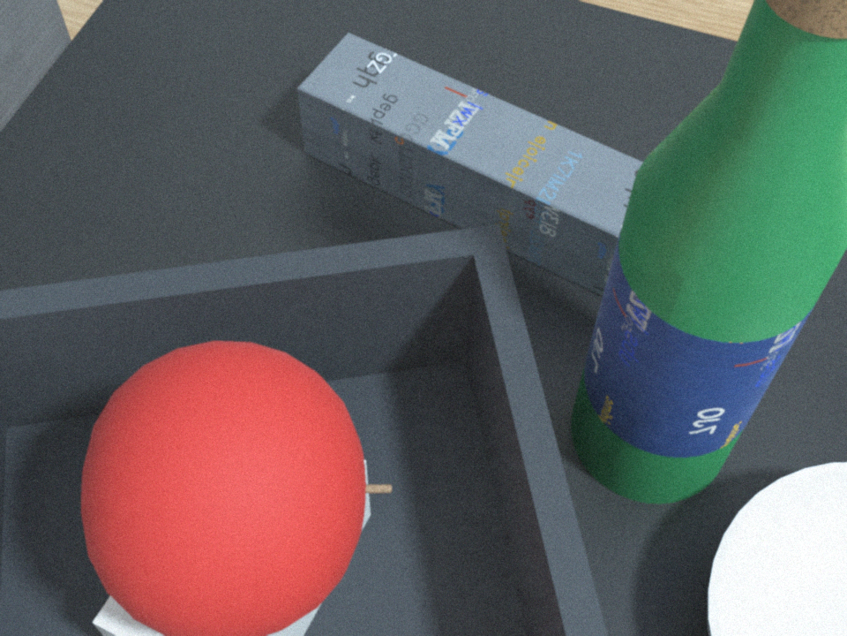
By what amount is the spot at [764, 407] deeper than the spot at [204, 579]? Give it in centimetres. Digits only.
15.6

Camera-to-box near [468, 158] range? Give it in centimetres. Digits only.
43.4

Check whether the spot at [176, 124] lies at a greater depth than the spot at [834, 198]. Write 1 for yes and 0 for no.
1

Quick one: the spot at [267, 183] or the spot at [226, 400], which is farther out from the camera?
spot at [267, 183]

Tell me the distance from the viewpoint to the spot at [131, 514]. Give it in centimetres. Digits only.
26.7

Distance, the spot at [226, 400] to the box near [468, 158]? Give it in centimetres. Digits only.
19.4

